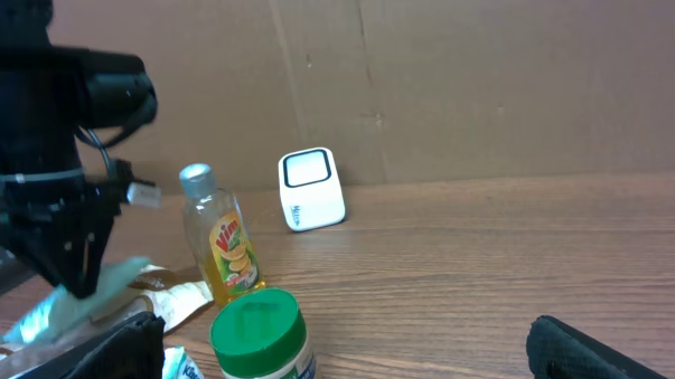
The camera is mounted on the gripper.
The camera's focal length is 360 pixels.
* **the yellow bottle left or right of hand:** left
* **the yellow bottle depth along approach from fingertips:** 25 centimeters
